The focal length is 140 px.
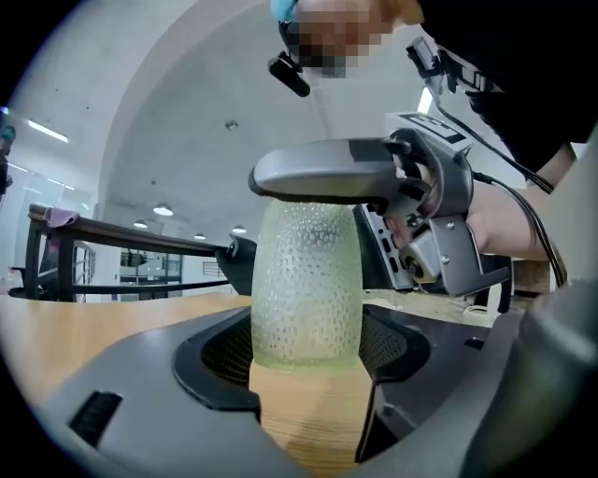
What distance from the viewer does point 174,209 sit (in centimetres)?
402.1

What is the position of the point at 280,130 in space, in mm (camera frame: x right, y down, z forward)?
(-378, -2096, 2335)

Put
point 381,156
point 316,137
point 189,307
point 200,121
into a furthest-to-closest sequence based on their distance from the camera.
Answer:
1. point 316,137
2. point 200,121
3. point 189,307
4. point 381,156

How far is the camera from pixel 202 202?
413.6 centimetres

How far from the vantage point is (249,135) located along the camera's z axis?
232.3cm

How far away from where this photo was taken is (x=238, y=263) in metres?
0.787

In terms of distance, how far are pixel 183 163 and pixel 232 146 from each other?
4.241ft

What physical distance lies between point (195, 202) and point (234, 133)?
3008 millimetres

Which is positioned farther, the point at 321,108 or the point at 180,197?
the point at 180,197

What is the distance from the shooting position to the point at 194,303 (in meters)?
0.412

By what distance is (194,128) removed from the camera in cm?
181.0

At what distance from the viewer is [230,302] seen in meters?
0.458

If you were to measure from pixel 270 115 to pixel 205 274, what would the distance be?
535.9cm

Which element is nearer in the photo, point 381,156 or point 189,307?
point 381,156

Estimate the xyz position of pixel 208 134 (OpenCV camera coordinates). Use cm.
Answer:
(-174.5, -197.2, 205.3)

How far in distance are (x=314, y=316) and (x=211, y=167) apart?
3.955m

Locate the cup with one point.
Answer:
(306, 281)

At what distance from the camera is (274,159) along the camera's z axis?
6.6cm
